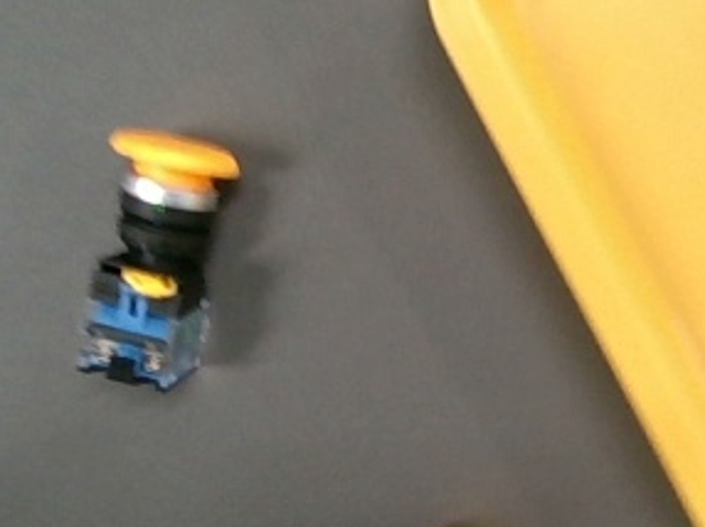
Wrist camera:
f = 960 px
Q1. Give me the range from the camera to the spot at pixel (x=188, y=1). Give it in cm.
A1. 32.9 centimetres or so.

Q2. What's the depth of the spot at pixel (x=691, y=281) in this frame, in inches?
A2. Close to 12.2 inches.

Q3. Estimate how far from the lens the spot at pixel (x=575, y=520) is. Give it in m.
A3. It's 0.333 metres away.

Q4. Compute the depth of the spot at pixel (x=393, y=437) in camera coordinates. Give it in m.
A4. Approximately 0.339 metres.

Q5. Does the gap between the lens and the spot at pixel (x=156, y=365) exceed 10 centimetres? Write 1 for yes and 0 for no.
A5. 1

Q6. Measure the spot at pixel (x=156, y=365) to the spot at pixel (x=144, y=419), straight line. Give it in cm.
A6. Roughly 4.5 centimetres in a straight line.

